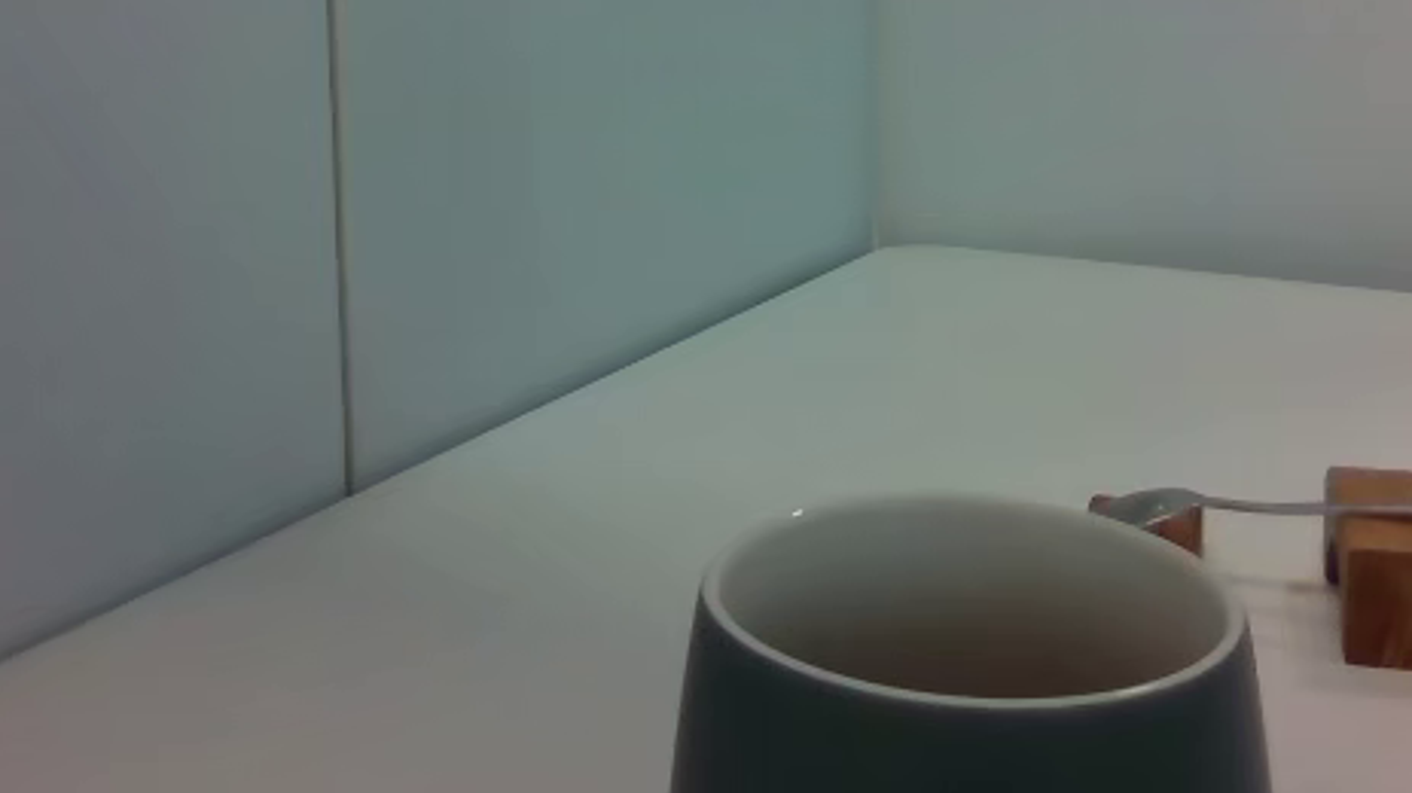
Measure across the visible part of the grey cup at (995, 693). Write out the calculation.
Actual size ≈ 8.1 cm
Opposite edges: (681, 693), (1257, 693)
Size in pixels = 1257 - 681 = 576 px
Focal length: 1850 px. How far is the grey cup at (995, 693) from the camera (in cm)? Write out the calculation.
Depth = focal length · actual size / size in pixels = 1850 · 8.1 / 576 = 26.0 cm
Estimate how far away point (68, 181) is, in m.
0.488
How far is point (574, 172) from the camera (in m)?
0.688
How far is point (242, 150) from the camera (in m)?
0.541
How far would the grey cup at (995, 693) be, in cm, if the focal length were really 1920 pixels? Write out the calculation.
Depth = focal length · actual size / size in pixels = 1920 · 8.1 / 576 = 27.0 cm
